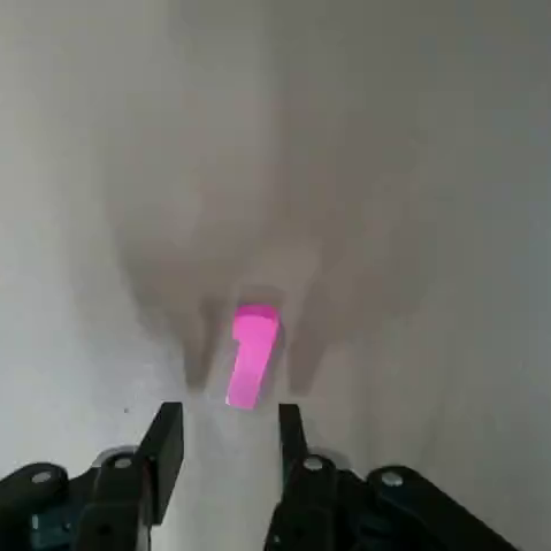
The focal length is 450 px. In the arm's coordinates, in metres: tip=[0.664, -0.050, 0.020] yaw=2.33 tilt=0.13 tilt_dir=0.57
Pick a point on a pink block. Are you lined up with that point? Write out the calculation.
Pink block: pixel (257, 321)
Going straight down, the gripper lands at: (234, 411)
Offset right in the picture ≈ 0.009 m
Offset up in the picture ≈ 0.036 m
Picture right, in the arm's axes = (cos(yaw), sin(yaw)) = (cos(2.33), sin(2.33)) = (-0.688, 0.725)
Picture up, in the arm's axes = (-sin(yaw), cos(yaw)) = (-0.725, -0.688)
Move = offset right · picture right + offset up · picture up = 0.009 · (-0.688, 0.725) + 0.036 · (-0.725, -0.688) = (-0.032, -0.018) m
New position = tip + move = (0.664, -0.050) + (-0.032, -0.018) = (0.632, -0.068) m
Distance to move = √((-0.032)² + (-0.018)²) = 0.037 m
Lined up (within 0.02 m)? 0.037 ≥ 0.02, so no
